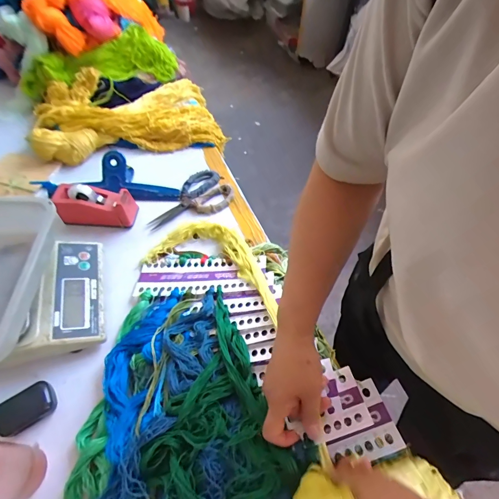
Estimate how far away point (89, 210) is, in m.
0.642
